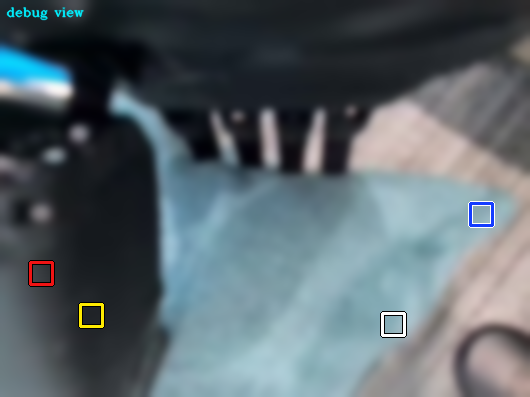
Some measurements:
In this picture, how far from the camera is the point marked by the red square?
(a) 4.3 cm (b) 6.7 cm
b

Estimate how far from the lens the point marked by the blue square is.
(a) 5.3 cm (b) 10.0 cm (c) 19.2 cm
c

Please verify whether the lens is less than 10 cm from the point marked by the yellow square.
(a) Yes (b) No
a

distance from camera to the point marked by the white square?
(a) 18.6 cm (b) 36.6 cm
a

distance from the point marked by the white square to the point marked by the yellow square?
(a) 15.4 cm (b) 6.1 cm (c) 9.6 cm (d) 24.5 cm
a

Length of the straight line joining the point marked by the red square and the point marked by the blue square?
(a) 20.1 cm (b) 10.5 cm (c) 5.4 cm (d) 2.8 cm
a

